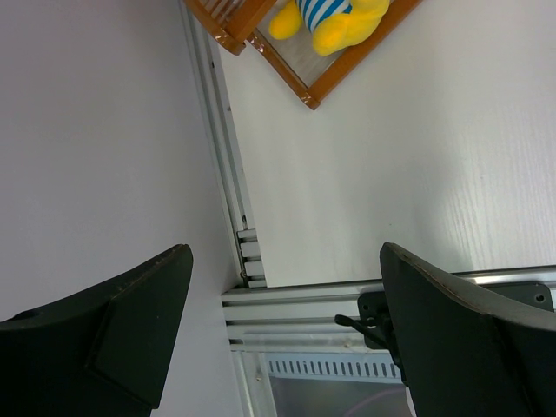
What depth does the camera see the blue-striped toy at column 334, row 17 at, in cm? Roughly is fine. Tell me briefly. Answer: Around 32 centimetres.
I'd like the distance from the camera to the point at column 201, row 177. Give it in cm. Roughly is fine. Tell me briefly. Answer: 53 centimetres from the camera.
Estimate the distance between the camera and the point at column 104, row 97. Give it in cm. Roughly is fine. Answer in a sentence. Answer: I'd estimate 40 centimetres.
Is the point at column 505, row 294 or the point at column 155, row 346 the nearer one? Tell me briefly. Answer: Closer: the point at column 155, row 346
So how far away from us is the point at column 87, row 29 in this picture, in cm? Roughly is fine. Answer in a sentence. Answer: The camera is 39 centimetres from the point at column 87, row 29.
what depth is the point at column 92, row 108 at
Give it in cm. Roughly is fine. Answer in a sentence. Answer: Its depth is about 38 centimetres.
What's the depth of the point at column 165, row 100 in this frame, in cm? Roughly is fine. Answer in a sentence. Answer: That's 48 centimetres.
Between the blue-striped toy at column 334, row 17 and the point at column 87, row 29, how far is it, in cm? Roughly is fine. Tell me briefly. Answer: ~29 centimetres
